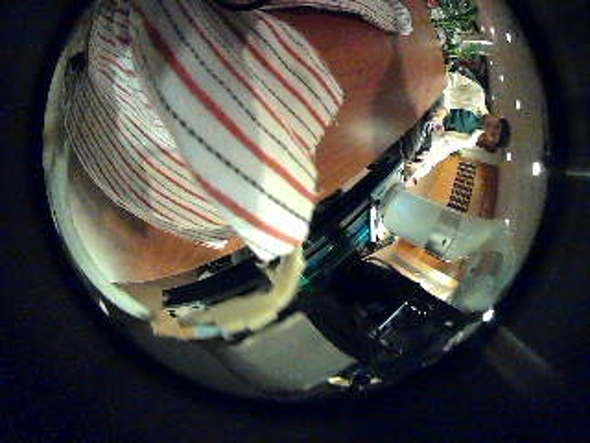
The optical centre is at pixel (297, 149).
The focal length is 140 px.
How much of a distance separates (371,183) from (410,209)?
0.314 feet

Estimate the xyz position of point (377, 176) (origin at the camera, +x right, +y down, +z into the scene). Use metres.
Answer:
(0.162, 0.055, 0.257)

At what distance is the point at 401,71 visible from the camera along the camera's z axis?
0.414ft

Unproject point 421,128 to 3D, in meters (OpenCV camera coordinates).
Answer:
(0.664, -0.113, 0.581)

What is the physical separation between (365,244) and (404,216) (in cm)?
12.6

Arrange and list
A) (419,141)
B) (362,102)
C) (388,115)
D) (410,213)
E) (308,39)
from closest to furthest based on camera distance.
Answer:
(308,39) < (362,102) < (388,115) < (410,213) < (419,141)

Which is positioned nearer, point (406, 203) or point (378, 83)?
point (378, 83)

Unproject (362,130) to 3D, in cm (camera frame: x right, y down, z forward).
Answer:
(5.2, -1.5, 10.5)

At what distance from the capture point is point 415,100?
156 mm

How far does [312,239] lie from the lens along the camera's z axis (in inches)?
7.47

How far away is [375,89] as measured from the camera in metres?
0.11

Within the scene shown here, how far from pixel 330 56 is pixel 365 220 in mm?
282

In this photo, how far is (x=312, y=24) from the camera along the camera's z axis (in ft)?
0.23

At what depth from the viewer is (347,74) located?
0.292ft

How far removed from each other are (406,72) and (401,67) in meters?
0.02

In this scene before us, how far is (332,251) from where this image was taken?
21.4cm

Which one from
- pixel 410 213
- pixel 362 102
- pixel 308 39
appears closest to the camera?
pixel 308 39

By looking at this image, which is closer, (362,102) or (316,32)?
(316,32)

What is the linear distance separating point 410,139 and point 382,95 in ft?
2.23

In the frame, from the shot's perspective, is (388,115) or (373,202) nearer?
(388,115)

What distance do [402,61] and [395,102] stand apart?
0.213 feet

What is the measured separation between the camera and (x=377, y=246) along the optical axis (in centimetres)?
28.8

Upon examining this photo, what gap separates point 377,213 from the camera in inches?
9.31
